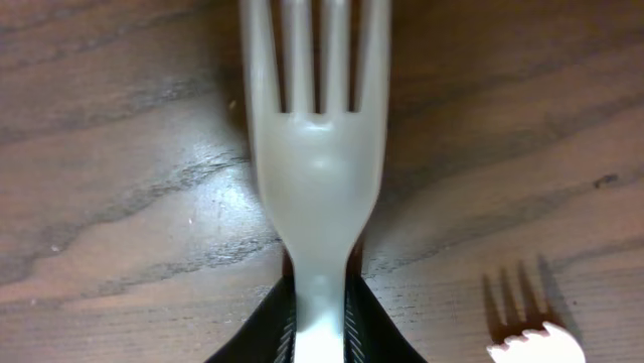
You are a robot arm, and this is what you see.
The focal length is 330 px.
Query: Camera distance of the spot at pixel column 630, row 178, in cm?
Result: 7.1 cm
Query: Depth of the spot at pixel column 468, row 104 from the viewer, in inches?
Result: 2.5 in
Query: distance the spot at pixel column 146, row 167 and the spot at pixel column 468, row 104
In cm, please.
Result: 6.9 cm
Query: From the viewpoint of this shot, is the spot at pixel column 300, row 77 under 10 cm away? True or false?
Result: true
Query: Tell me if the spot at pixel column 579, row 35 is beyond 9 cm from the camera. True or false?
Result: false
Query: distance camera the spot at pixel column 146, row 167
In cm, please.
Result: 7.2 cm
